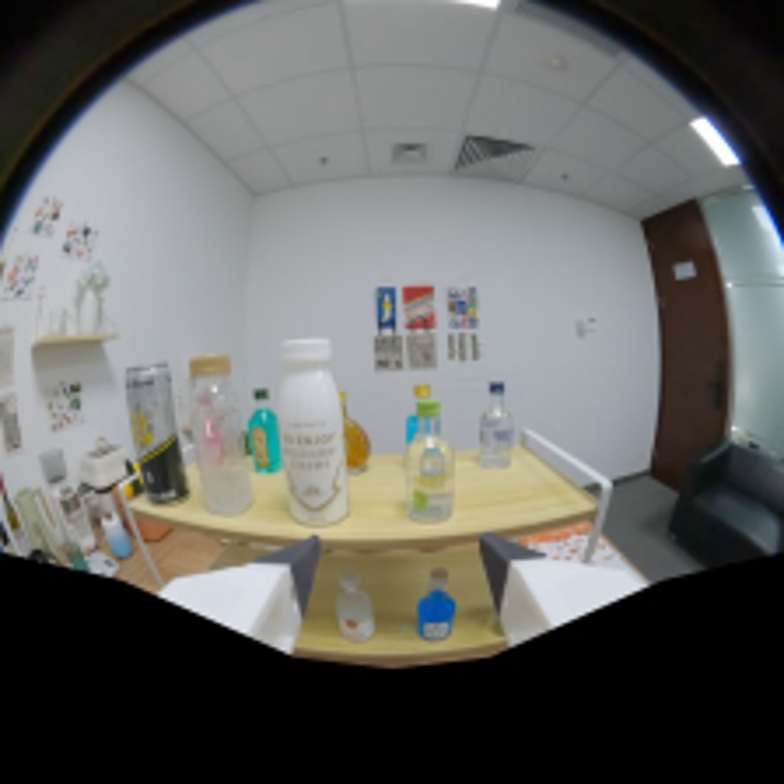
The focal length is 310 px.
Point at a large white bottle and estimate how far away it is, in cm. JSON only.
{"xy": [313, 414], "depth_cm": 21.8}
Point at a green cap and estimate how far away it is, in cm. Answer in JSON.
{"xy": [428, 411], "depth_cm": 23.0}
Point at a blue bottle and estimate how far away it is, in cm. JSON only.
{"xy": [264, 428], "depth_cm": 33.5}
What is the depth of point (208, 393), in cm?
22.5
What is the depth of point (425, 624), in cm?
24.9
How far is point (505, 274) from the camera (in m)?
1.942
